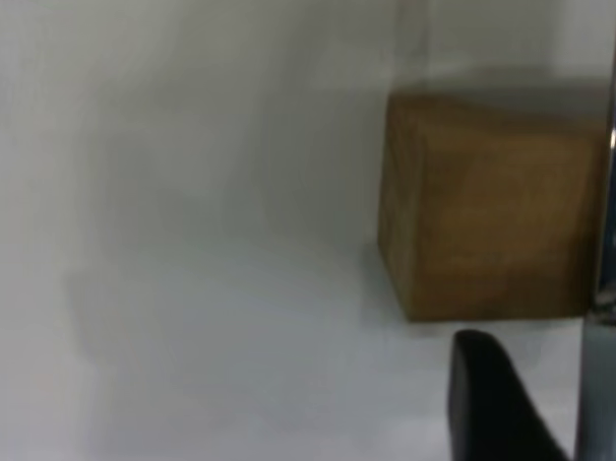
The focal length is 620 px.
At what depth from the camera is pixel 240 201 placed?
132 millimetres

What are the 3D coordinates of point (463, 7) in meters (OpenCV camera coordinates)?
(0.029, -0.041, 0.116)

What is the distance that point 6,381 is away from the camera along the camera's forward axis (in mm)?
143

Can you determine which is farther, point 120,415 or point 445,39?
point 120,415

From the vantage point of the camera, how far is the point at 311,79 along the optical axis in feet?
0.401

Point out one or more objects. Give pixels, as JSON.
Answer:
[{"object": "wooden block", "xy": [486, 206]}]

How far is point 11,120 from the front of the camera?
12.4 centimetres

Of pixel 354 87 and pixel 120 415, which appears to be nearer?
pixel 354 87

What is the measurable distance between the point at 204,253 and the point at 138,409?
4.3 centimetres

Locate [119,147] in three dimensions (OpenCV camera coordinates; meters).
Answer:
(-0.038, -0.017, 0.127)

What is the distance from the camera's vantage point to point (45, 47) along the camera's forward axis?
12.0 centimetres

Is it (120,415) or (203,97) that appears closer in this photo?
(203,97)

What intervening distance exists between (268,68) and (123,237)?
47mm

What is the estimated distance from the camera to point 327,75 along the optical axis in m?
0.123

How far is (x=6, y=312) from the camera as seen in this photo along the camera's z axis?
13.7cm

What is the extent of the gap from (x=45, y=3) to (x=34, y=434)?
0.096m

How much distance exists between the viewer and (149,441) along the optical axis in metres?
0.151
